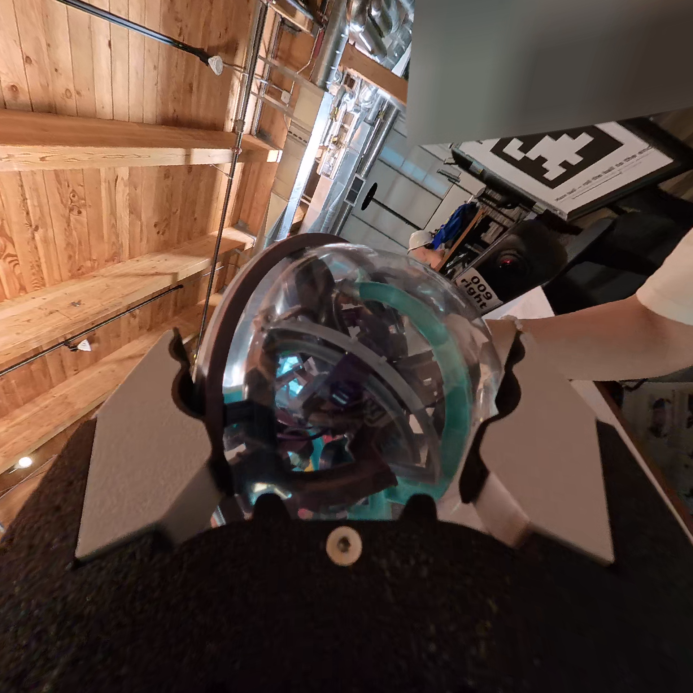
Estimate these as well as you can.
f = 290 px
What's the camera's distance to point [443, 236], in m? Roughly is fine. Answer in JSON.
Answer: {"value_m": 2.71}
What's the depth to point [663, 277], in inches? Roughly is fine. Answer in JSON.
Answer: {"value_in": 12}
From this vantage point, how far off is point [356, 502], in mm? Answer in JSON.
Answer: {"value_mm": 109}
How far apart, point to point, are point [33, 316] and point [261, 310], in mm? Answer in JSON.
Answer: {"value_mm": 3102}
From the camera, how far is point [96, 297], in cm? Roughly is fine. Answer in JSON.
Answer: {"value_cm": 253}
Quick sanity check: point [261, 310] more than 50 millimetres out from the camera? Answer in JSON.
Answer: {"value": true}
